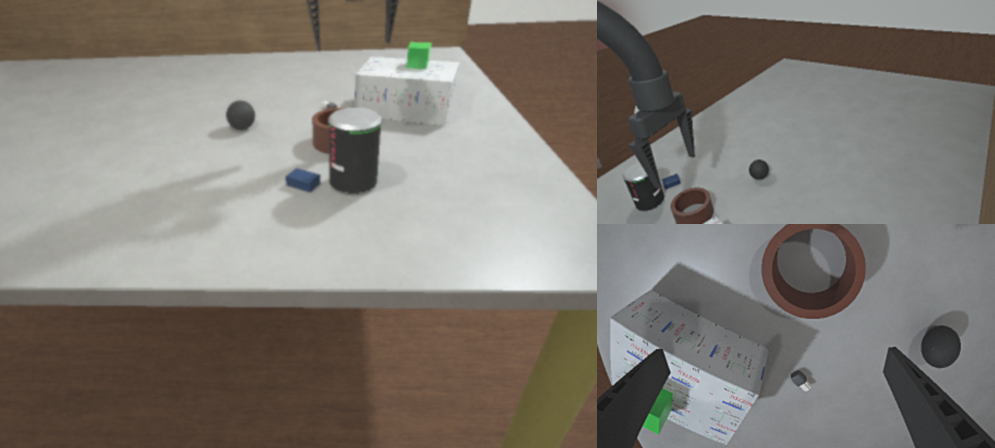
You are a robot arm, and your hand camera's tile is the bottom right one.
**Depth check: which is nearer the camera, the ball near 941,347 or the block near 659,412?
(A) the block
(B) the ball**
A

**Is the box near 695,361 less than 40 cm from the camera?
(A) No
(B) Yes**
B

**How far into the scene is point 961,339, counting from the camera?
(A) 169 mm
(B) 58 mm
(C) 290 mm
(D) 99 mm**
C

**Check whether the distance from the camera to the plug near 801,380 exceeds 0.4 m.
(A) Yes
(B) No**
B

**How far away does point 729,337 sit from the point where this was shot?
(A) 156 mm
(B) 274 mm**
B

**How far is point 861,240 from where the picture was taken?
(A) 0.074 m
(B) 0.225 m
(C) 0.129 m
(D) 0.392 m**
B

